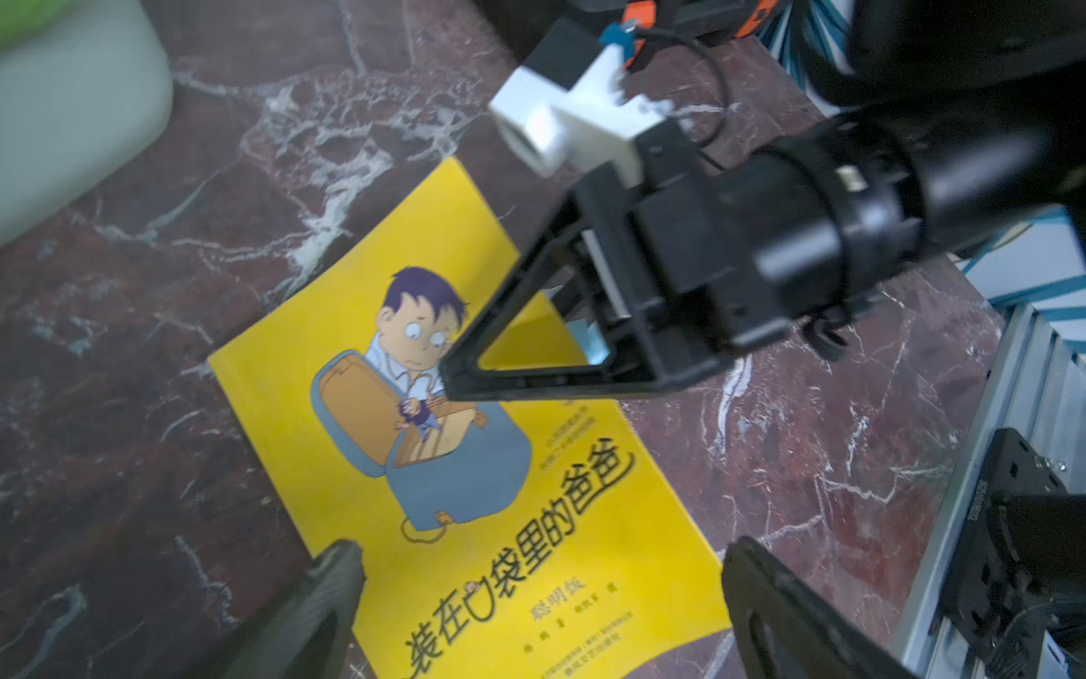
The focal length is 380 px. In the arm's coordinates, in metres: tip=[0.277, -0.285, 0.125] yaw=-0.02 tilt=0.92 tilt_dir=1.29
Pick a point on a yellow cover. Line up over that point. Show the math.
Yellow cover: at (541, 562)
Where the gripper would land: (490, 539)
Gap right in the image ≈ 0.018 m
Gap up in the image ≈ -0.007 m
Image right, in the arm's axes = (cos(yaw), sin(yaw)) = (cos(-0.02), sin(-0.02)) = (1.000, -0.020)
Image up, in the arm's axes = (-sin(yaw), cos(yaw)) = (0.020, 1.000)
Move = gap right × image right + gap up × image up = 0.018 × (1.000, -0.020) + (-0.007) × (0.020, 1.000) = (0.018, -0.007) m
New position = tip + move = (0.277, -0.285) + (0.018, -0.007) = (0.295, -0.292) m
Distance to move = √(0.018² + (-0.007)²) = 0.019 m
Lined up already (within 0.02 m)? 0.019 < 0.02, so yes
